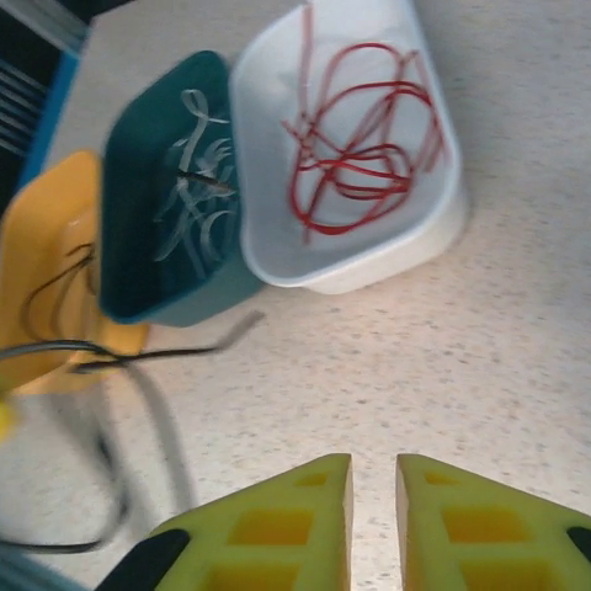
1. Sideways move to line up with the teal bin at (175,270), please. In cm, please.
18.8 centimeters to the left
